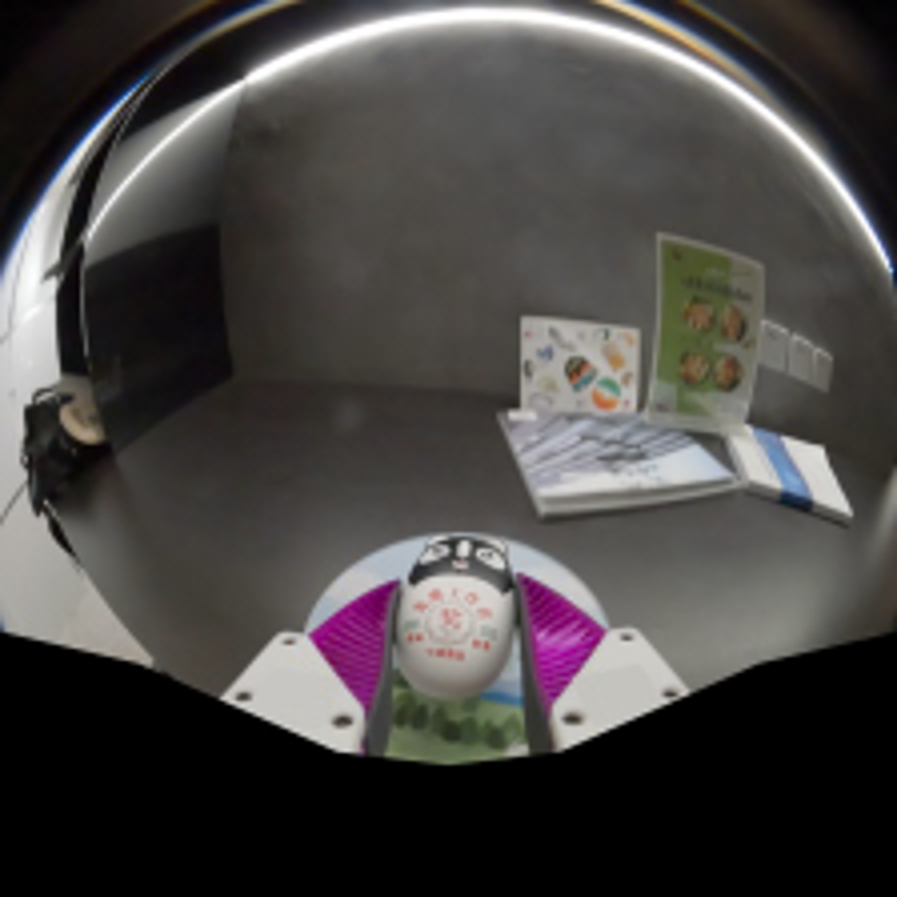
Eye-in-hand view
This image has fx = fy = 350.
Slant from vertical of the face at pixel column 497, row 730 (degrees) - 89 degrees
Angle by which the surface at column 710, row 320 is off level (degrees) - 90 degrees
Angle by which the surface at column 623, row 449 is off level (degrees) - 0 degrees
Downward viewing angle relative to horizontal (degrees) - 29 degrees
